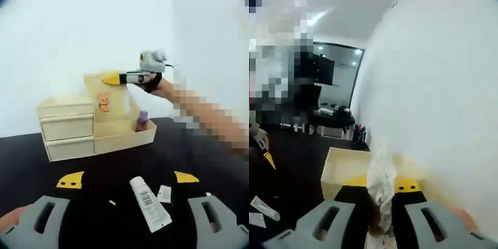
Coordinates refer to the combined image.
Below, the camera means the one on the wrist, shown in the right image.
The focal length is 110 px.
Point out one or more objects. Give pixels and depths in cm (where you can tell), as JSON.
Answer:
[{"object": "tube", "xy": [264, 206]}, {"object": "organiser", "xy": [344, 165], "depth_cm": 22.5}]

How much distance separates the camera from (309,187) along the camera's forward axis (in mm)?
260

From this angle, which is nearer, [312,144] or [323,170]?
[323,170]

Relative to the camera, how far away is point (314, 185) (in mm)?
277

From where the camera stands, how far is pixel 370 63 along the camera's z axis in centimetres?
119.2

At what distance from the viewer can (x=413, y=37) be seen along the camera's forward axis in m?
0.347

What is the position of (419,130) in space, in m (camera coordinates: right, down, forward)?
(0.122, 0.015, 0.276)

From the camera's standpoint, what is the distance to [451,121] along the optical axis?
18.1cm

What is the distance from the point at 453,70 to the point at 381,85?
19.60 inches

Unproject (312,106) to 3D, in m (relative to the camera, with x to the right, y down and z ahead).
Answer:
(-0.723, -0.208, 1.144)

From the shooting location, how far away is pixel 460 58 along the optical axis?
5.98 inches

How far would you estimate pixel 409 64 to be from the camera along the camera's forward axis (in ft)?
1.193

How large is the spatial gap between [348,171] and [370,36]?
2451 millimetres

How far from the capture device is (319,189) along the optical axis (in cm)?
26.8

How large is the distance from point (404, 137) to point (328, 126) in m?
1.184

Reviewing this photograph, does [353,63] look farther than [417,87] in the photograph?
Yes

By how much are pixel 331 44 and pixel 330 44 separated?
34mm

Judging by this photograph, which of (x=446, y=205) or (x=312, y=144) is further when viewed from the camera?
(x=312, y=144)
